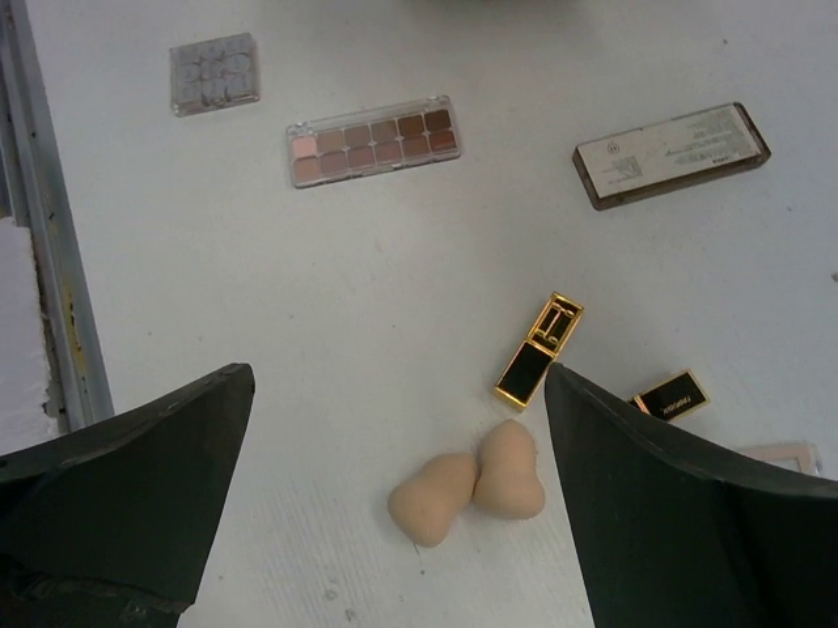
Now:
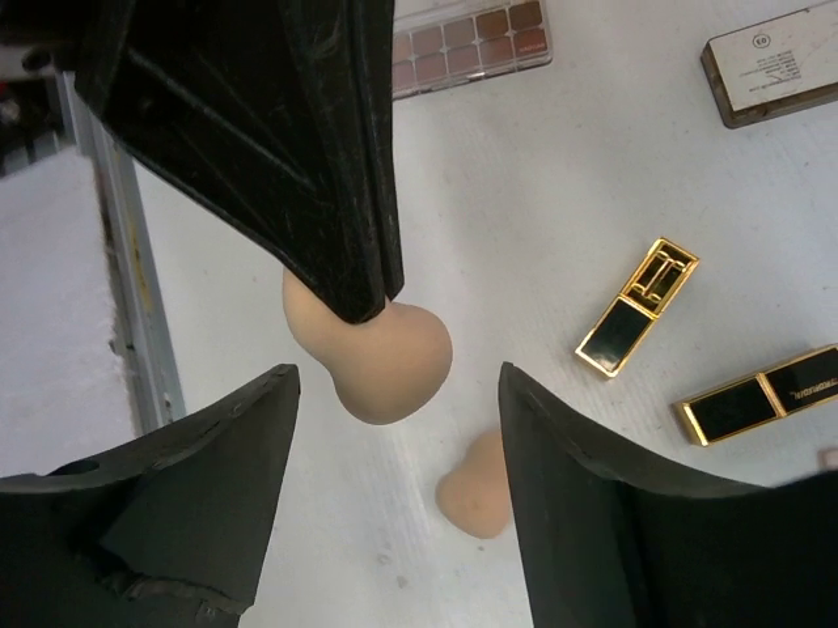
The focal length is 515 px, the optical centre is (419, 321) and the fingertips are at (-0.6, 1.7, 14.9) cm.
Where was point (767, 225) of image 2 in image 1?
[631, 283]
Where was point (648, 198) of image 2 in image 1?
[542, 263]
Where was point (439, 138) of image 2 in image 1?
[370, 214]
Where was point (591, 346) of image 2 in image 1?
[506, 382]
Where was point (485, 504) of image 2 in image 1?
[430, 509]
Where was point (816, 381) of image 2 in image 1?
[676, 399]
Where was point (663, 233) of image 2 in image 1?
[555, 289]
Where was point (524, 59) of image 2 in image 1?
[438, 154]
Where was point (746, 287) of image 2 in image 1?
[621, 330]
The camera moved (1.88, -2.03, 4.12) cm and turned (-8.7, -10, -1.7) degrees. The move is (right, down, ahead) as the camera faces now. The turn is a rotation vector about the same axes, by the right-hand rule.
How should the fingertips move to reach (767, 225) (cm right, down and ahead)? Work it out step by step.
In image 1: (631, 283)
Lens distortion: small
Corrected for the turn = (631, 283) rotated by (8.7, 10, 1.7) degrees = (755, 204)
Parallax in y = 204 - 225 = -21 px
Pixels from centre = 204 - 321 = -117 px
Depth = (focal length * move down - pixels from centre * move ahead) / parallax = (515 * (-2.03) - (-117) * 4.12) / (-21) = (-1045.45 - (-482.04)) / (-21) = -563.41 / (-21) = 26.8 cm
Right of the camera ≈ 18.4 cm
Down from the camera ≈ -5.1 cm
From the fingertips = (right, down, depth) - fingertips = (18.4, -5.1, 26.8) - (-0.6, 1.7, 14.9) = (19.0, -6.8, 11.9) cm
Between the fingers? no
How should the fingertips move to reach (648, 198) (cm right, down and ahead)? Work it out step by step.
In image 1: (542, 263)
Lens distortion: small
Corrected for the turn = (542, 263) rotated by (8.7, 10, 1.7) degrees = (651, 181)
Parallax in y = 181 - 198 = -17 px
Pixels from centre = 181 - 321 = -140 px
Depth = (focal length * move down - pixels from centre * move ahead) / parallax = (515 * (-2.03) - (-140) * 4.12) / (-17) = (-1045.45 - (-576.8)) / (-17) = -468.65 / (-17) = 27.6 cm
Right of the camera = (x - centre x) * depth / focal length = (648 - 419) * 27.6 / 515 = 12.3 cm
Down from the camera = (y - centre y) * depth / focal length = (198 - 321) * 27.6 / 515 = -6.6 cm
From the fingertips = (right, down, depth) - fingertips = (12.3, -6.6, 27.6) - (-0.6, 1.7, 14.9) = (12.9, -8.3, 12.7) cm
Between the fingers? no
